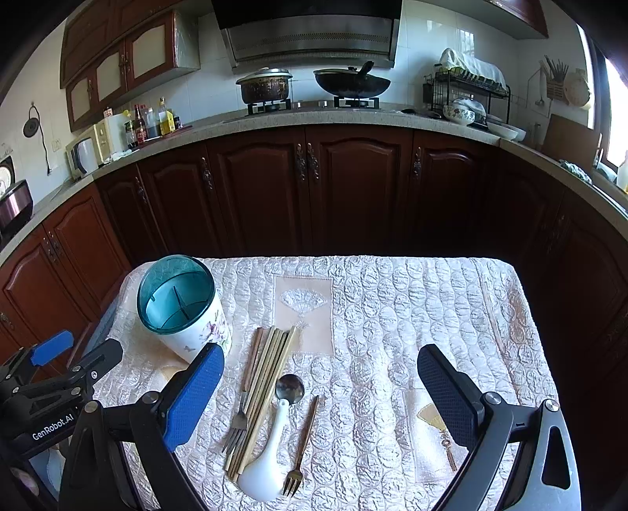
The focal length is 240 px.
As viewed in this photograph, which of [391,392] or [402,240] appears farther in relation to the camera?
[402,240]

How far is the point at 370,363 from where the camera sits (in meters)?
0.330

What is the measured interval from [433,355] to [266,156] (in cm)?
92.5

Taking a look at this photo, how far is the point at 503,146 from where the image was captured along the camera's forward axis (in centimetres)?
63.2

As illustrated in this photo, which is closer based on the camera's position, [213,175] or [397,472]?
[397,472]

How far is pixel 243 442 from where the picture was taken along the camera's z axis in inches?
9.76

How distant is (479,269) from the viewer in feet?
1.294

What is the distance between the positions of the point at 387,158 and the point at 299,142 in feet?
1.108

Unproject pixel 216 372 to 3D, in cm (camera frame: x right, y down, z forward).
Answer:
(-4.9, 4.6, 10.6)

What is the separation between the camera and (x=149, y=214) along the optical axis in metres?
0.993

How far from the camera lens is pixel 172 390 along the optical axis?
7.3cm

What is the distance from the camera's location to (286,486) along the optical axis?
8.03 inches

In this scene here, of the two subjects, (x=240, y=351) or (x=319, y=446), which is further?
(x=240, y=351)

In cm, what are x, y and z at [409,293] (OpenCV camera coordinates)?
(16.1, 2.4, 39.4)

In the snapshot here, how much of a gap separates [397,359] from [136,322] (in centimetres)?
48.3

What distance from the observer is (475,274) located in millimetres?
389

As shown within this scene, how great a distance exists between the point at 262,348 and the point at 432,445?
286 millimetres
